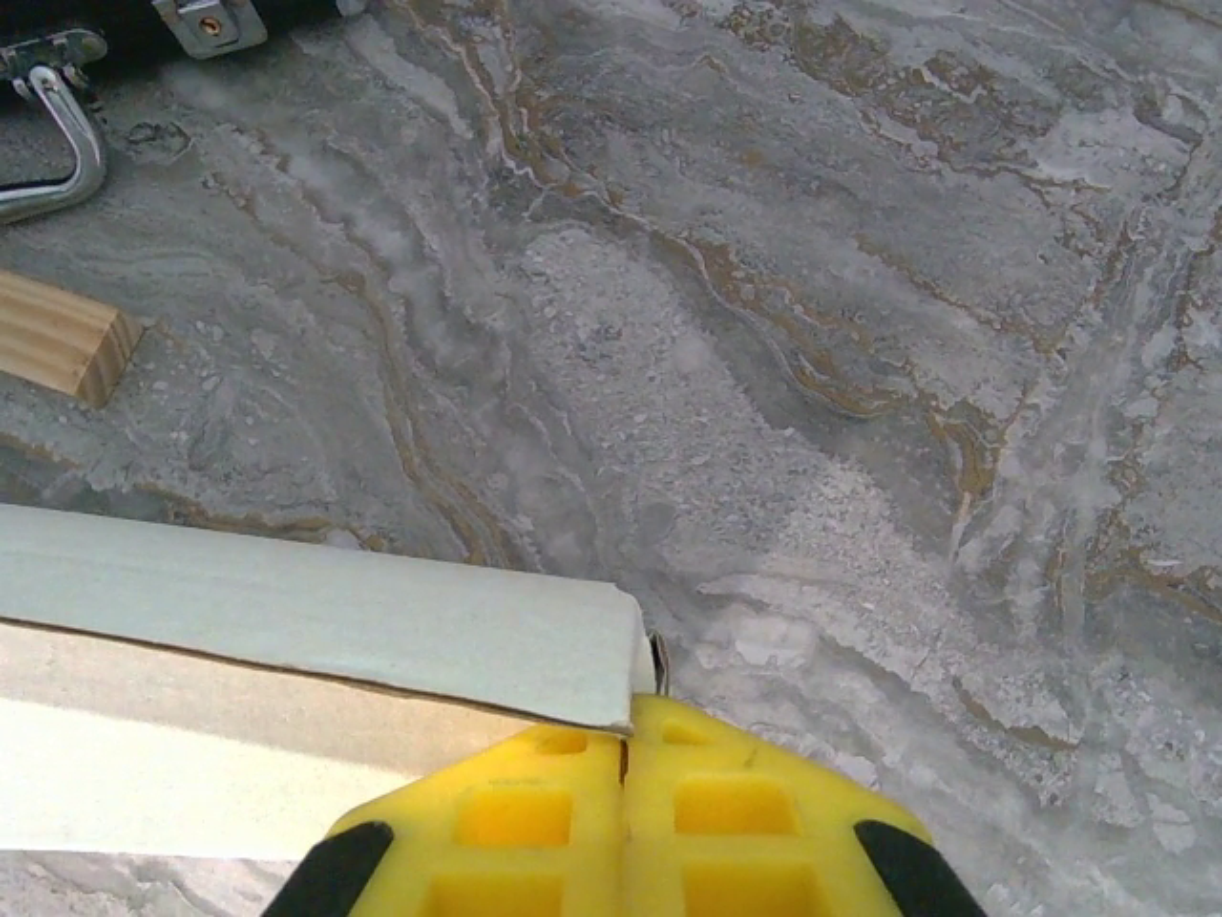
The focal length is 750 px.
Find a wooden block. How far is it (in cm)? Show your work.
Pixel: (65, 342)
Opposite edges: (39, 383), (74, 294)
Apparent size = sqrt((74 - 39)^2 + (383 - 294)^2) = 96 px
Physical size: about 2.9 cm
Depth = focal length * physical size / apparent size = 750 * 2.9 / 96 = 22.7 cm
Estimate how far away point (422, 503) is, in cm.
23.0
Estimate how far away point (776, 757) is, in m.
0.07
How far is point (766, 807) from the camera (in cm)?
7.1
